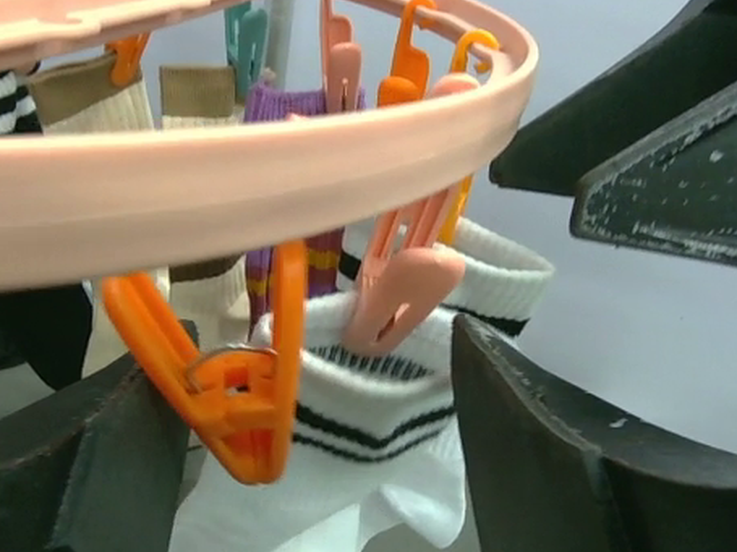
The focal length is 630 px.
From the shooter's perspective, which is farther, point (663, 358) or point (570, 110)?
point (663, 358)

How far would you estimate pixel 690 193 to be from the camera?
0.420 ft

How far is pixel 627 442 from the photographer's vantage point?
0.080 metres

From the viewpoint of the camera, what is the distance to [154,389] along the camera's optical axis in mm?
111

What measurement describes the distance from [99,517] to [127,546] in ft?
0.050

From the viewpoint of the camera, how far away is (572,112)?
19.7 cm

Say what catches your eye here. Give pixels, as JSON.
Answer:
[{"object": "hanger", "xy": [196, 170]}, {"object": "striped sock", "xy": [342, 486]}]

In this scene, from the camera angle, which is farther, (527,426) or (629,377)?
(629,377)

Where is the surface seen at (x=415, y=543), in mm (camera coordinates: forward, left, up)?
(498, -35, -206)

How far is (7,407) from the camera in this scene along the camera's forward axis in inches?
19.37

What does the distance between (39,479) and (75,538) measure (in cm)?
1.4

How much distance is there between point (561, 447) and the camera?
8.2cm

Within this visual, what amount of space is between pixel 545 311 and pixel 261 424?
20.97 inches

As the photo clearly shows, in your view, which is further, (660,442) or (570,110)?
(570,110)

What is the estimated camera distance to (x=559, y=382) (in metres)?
0.106

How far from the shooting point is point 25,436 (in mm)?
78

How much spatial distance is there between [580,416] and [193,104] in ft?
0.896

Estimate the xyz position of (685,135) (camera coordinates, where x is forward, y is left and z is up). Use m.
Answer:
(0.125, -0.061, 0.027)
